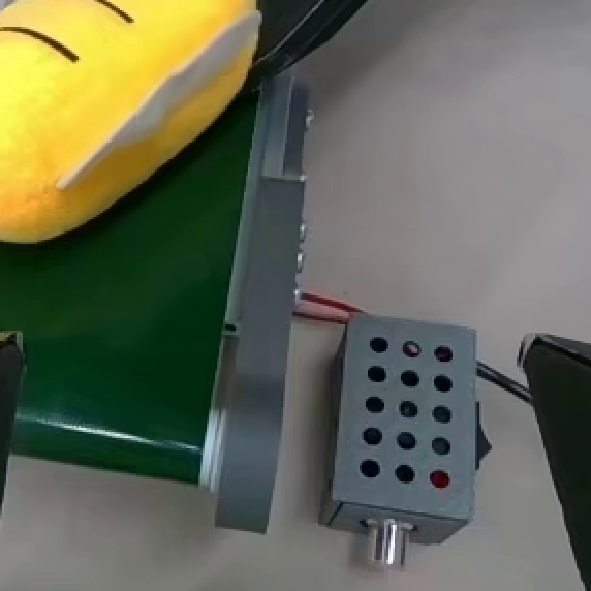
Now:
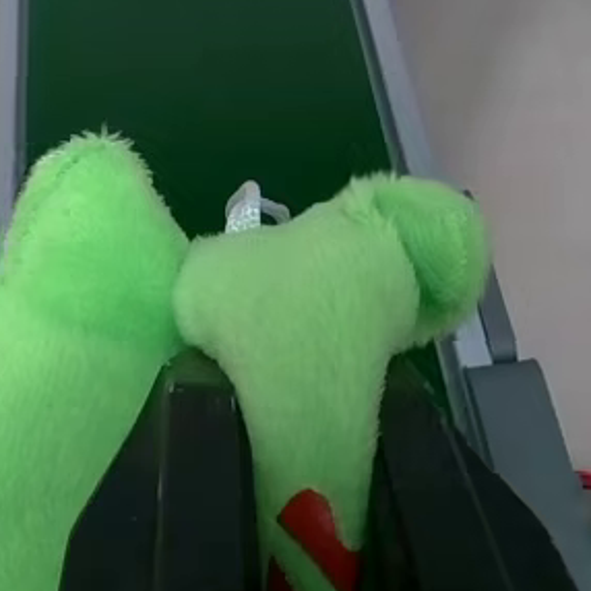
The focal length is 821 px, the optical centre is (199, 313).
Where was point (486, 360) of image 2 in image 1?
[279, 175]
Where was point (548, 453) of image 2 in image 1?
[290, 229]
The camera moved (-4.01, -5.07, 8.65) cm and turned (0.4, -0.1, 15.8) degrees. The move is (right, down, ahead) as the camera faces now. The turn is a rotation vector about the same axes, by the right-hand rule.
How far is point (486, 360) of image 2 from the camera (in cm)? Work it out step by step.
In image 1: (279, 175)
Lens distortion: small
Without the rotation = (279, 175) rotated by (-0.4, 0.1, -15.8) degrees = (241, 164)
Shift in x = 241 - 486 = -245 px
Pixels from centre = 241 - 199 = 42 px
Depth = (focal length × move right - pixels from centre × move ahead) / shift = (821 × (-4.01) - 42 × 8.65) / (-245) = (-3292.21 - 363.3) / (-245) = -3655.51 / (-245) = 14.9 cm
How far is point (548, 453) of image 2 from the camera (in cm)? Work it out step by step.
In image 1: (290, 229)
Lens distortion: small
Without the rotation = (290, 229) rotated by (-0.4, 0.1, -15.8) degrees = (266, 213)
Shift in x = 266 - 548 = -282 px
Pixels from centre = 266 - 199 = 67 px
Depth = (focal length × move right - pixels from centre × move ahead) / shift = (821 × (-4.01) - 67 × 8.65) / (-282) = (-3292.21 - 579.55) / (-282) = -3871.76 / (-282) = 13.7 cm
